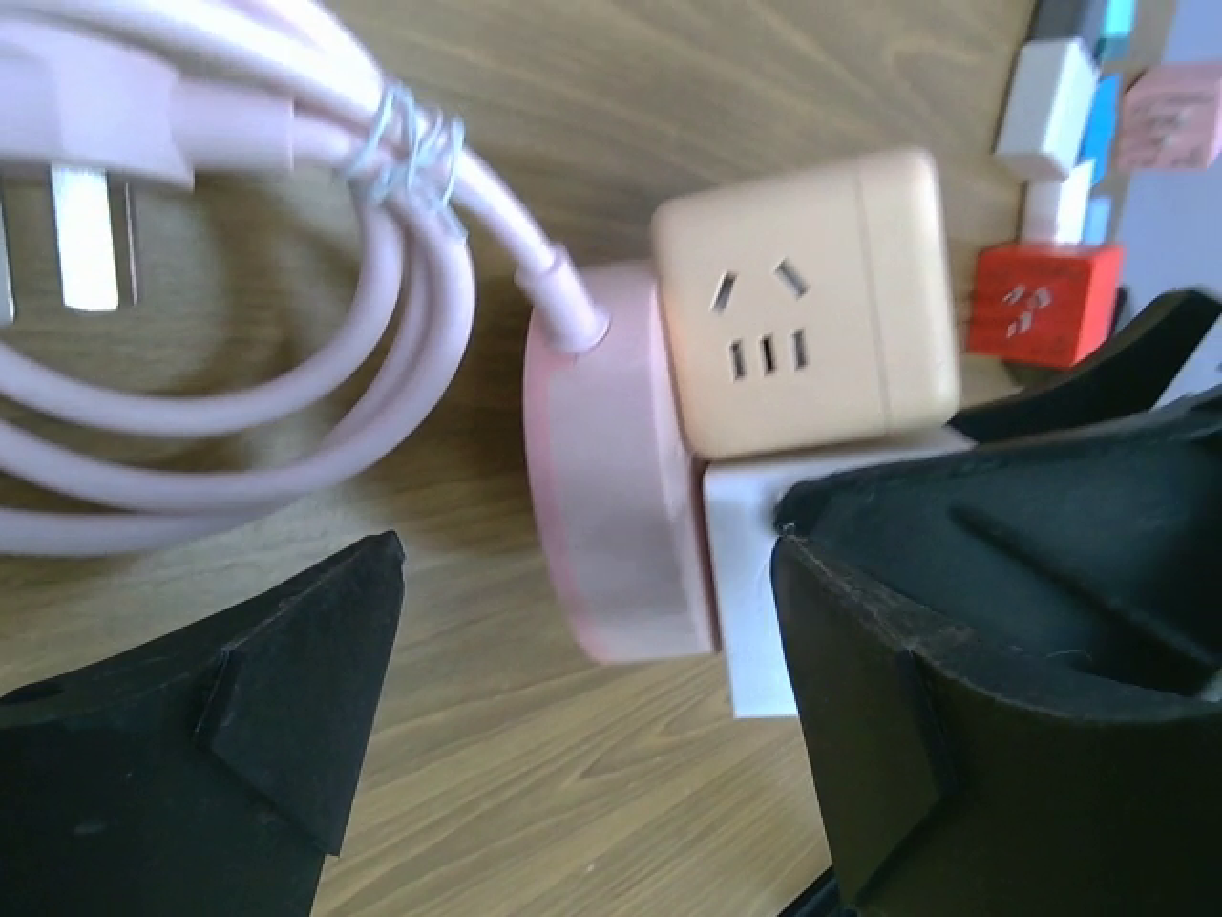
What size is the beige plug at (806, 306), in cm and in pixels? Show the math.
Actual span ~ 5.5 cm
Edge pixels: (667, 329), (948, 284)
Span in the image = sqrt((948 - 667)**2 + (329 - 284)**2) = 285 px
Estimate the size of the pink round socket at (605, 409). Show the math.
Actual span ~ 8.9 cm
Edge pixels: (588, 272), (637, 659)
Span in the image = sqrt((637 - 588)**2 + (659 - 272)**2) = 390 px
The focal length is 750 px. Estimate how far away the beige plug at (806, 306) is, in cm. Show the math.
Depth = focal length * actual span / span in the image = 750 * 5.5 / 285 = 14.5 cm
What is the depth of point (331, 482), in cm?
14.6
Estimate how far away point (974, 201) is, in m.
0.398
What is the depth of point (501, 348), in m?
0.202
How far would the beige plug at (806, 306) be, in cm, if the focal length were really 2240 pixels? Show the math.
Depth = focal length * actual span / span in the image = 2240 * 5.5 / 285 = 43.2 cm
